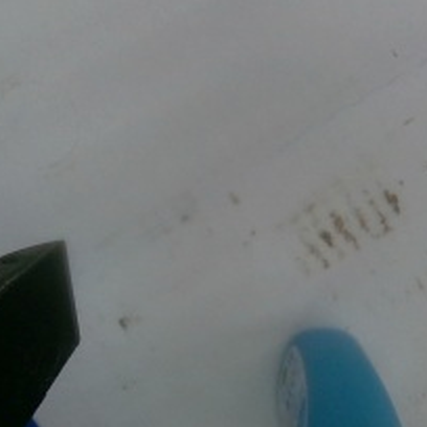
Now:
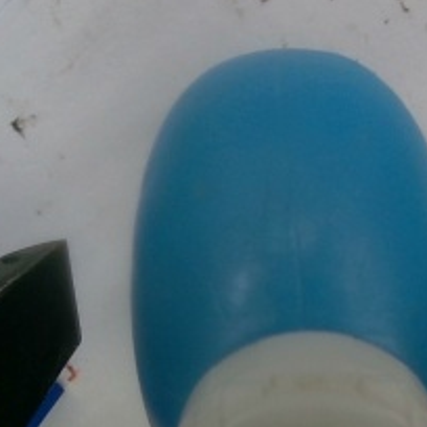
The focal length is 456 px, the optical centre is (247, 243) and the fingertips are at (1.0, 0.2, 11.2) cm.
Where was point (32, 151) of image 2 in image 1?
[130, 342]
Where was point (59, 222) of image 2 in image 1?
[139, 397]
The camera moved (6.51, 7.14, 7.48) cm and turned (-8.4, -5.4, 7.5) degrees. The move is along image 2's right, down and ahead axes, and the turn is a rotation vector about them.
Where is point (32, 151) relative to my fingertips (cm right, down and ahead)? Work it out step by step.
Same point in image 1: (130, 342)
Lens distortion: small
With the camera's turn undone = (130, 342) rotated by (8.4, 5.4, -7.5) degrees = (186, 284)
Shift in x = 186 - 32 = 154 px
Pixels from centre = 186 - 247 = -61 px
Depth = (focal length * move right - pixels from centre * move ahead) / shift = (456 * 6.51 - (-61) * 7.48) / 154 = (2968.56 - (-456.28)) / 154 = 3424.84 / 154 = 22.2 cm
Right of the camera = (x - centre x) * depth / focal length = (32 - 247) * 22.2 / 456 = -10.5 cm
Down from the camera = (y - centre y) * depth / focal length = (151 - 243) * 22.2 / 456 = -4.5 cm
From the fingertips = (right, down, depth) - fingertips = (-10.5, -4.5, 22.2) - (1.0, 0.2, 11.2) = (-11.5, -4.7, 11.0) cm
If I closed now, would that point be between the fingertips? no
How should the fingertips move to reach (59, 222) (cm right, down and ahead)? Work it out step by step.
Same point in image 1: (139, 397)
Lens distortion: small
With the camera's turn undone = (139, 397) rotated by (8.4, 5.4, -7.5) degrees = (202, 333)
Shift in x = 202 - 59 = 143 px
Pixels from centre = 202 - 247 = -45 px
Depth = (focal length * move right - pixels from centre * move ahead) / shift = (456 * 6.51 - (-45) * 7.48) / 143 = (2968.56 - (-336.6)) / 143 = 3305.16 / 143 = 23.1 cm
Right of the camera = (x - centre x) * depth / focal length = (59 - 247) * 23.1 / 456 = -9.5 cm
Down from the camera = (y - centre y) * depth / focal length = (222 - 243) * 23.1 / 456 = -1.1 cm
From the fingertips = (right, down, depth) - fingertips = (-9.5, -1.1, 23.1) - (1.0, 0.2, 11.2) = (-10.5, -1.3, 11.9) cm
If I closed now, would that point be between the fingertips? no
